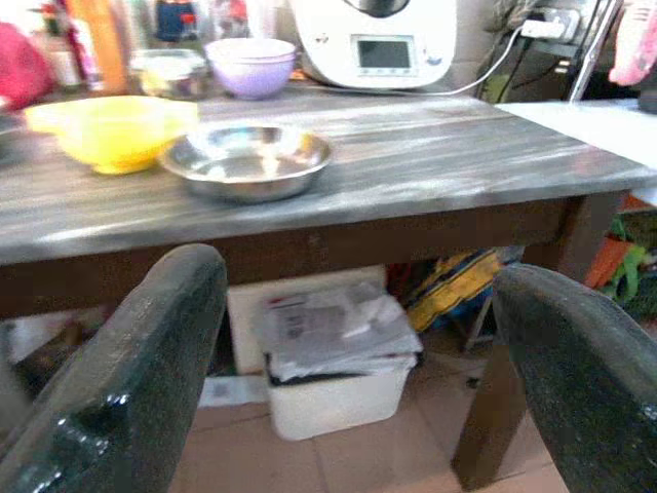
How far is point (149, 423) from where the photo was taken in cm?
6.2

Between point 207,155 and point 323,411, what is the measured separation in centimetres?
67.8

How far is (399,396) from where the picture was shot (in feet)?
3.155

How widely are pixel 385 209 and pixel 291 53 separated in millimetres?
413

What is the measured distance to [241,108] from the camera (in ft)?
2.114

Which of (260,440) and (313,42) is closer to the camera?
(313,42)

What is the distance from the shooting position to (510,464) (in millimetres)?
926

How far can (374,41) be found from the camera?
2.415ft

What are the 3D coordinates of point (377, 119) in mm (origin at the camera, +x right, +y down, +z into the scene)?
(67, -188, 621)

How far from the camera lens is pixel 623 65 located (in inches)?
28.19

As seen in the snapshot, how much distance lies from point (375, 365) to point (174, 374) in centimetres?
81.5

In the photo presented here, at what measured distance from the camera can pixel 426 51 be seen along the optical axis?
75.0 centimetres

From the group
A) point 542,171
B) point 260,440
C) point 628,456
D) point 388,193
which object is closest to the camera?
point 628,456

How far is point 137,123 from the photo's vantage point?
377mm

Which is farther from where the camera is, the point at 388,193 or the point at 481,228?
the point at 481,228

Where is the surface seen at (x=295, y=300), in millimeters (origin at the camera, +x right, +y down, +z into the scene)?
(-86, 126, 957)

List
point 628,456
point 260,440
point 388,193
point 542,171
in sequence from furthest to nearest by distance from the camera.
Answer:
point 260,440 → point 542,171 → point 388,193 → point 628,456

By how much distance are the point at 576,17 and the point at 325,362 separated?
82.9 cm

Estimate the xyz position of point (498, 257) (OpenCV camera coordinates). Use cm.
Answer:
(33.8, 2.4, 84.8)

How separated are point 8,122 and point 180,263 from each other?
501mm

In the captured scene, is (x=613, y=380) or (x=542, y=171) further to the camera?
(x=542, y=171)

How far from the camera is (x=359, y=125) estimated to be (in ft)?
1.919

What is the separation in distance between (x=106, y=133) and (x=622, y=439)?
416 millimetres
